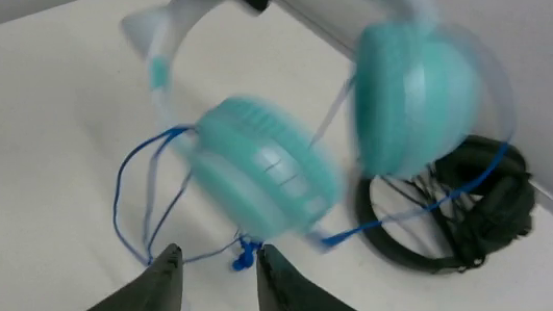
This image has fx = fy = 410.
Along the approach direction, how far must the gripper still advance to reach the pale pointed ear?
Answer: About 18 cm.
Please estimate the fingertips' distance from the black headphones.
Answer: About 36 cm.
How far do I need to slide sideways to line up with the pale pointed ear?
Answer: Left: 5 cm.
